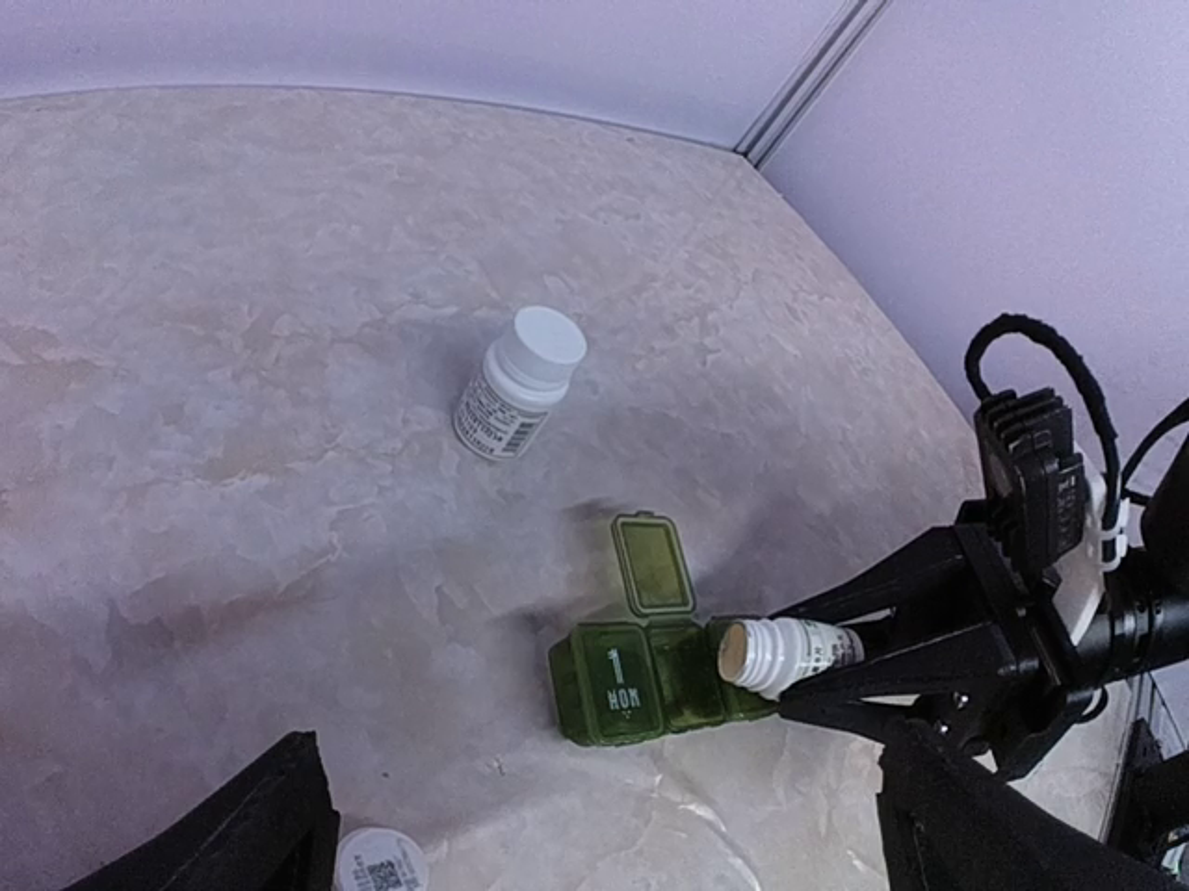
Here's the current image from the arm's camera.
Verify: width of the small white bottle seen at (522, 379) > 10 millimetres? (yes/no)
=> yes
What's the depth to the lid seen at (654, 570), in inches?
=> Roughly 9.5 inches from the viewpoint.
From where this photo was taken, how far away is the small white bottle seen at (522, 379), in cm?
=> Maybe 22.9 centimetres.
